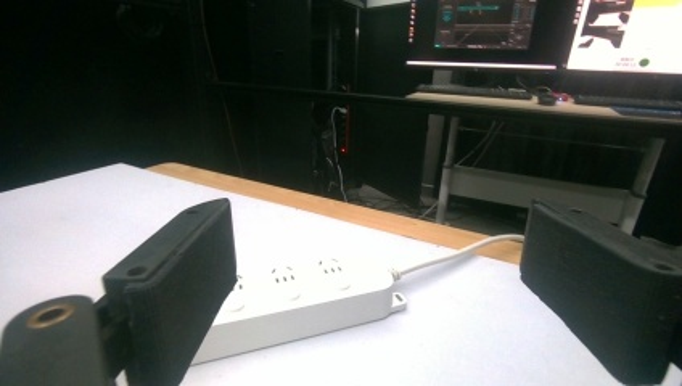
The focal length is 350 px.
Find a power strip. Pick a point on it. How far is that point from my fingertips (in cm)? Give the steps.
Where the fingertips would meet: at (368, 213), depth ≈ 11.2 cm
Power strip: at (291, 303), depth ≈ 26.4 cm
Forward = object depth − fingertip depth = 26.4 − 11.2 = 15.2 cm
Right of the fingertips ≈ -4.6 cm
Down from the fingertips ≈ 7.7 cm
Distance = √(forward² + right² + down²) = √(15.2² + (-4.6)² + 7.7²) = 17.6 cm
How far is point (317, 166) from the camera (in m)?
2.137
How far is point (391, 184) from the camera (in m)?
2.250
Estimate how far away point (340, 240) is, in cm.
41.9
